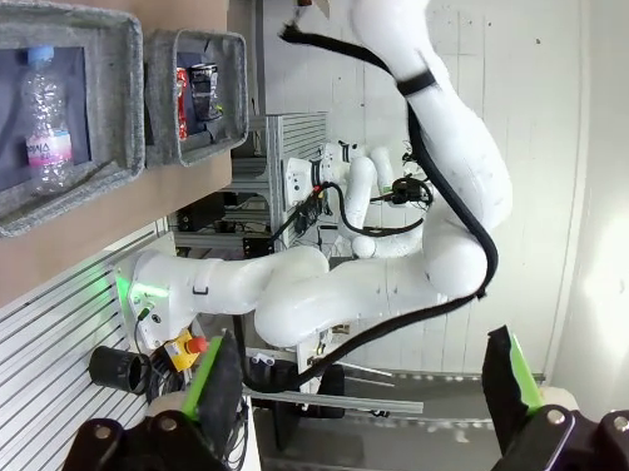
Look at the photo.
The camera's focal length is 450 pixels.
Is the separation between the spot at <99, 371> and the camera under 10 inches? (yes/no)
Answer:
no
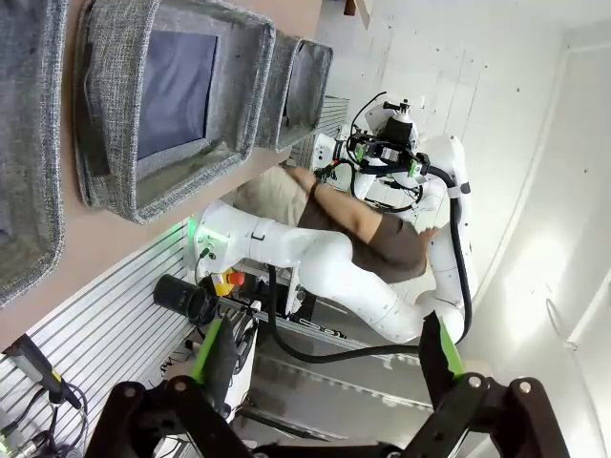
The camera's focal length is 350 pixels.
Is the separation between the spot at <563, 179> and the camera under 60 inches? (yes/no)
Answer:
no
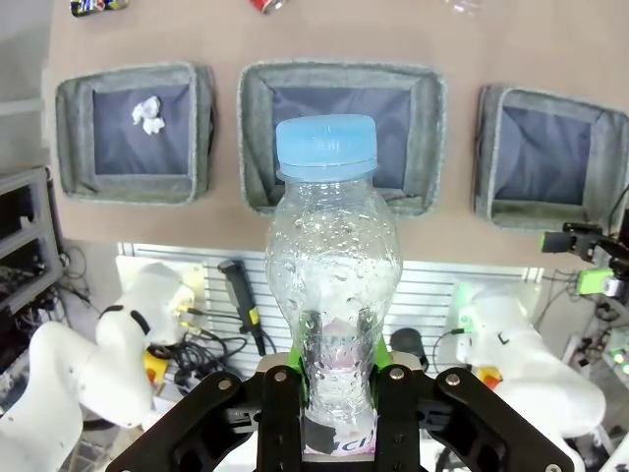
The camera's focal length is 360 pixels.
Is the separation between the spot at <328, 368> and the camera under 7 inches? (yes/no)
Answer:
yes
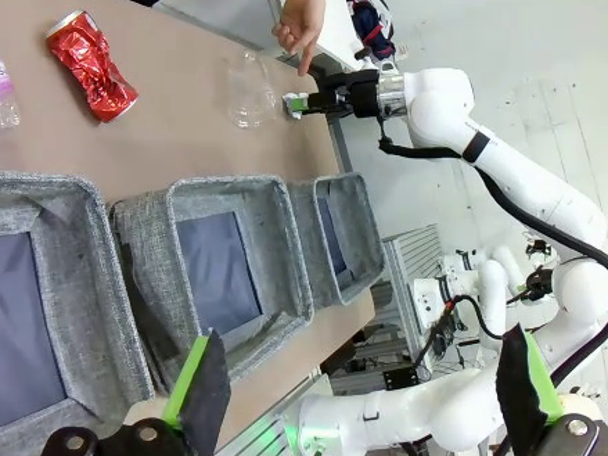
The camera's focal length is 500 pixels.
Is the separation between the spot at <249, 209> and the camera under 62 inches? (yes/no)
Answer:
yes
